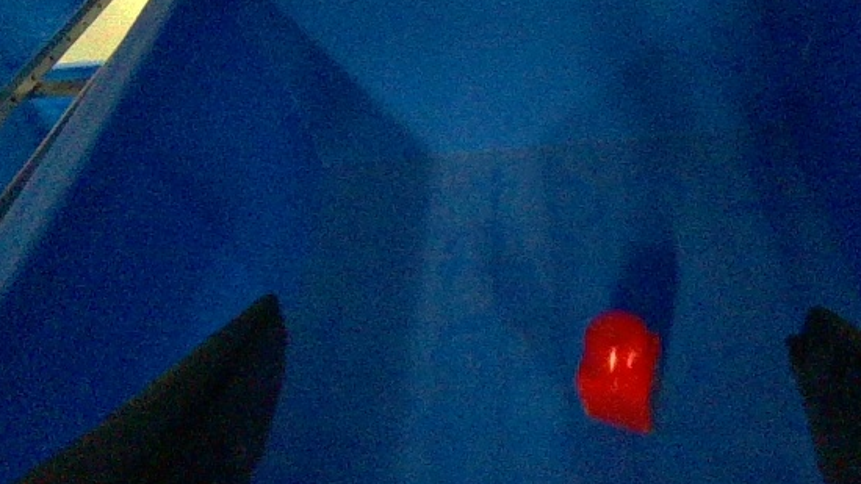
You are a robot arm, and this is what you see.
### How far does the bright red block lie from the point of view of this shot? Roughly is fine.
27cm

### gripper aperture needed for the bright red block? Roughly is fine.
3cm

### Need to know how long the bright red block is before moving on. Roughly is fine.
5cm

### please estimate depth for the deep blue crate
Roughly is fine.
40cm

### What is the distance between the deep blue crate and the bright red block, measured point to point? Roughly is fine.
23cm

